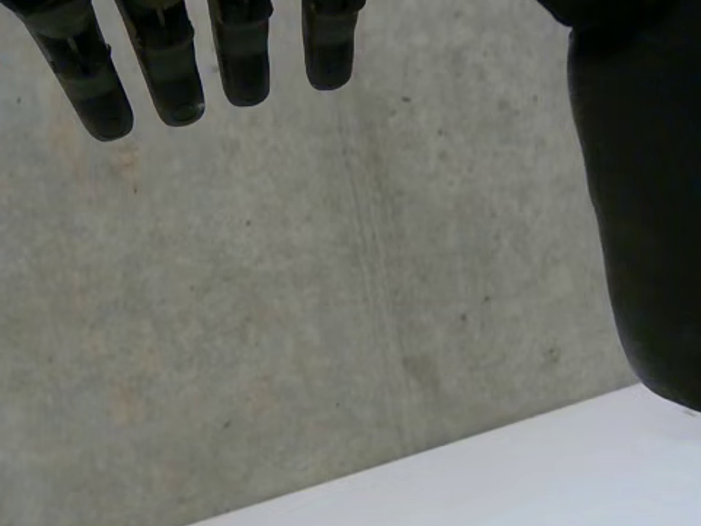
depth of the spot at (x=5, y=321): 585 millimetres
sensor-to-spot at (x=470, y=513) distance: 536 millimetres
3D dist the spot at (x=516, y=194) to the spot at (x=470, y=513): 392 millimetres
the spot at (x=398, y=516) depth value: 557 millimetres
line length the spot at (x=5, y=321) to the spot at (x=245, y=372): 253 millimetres
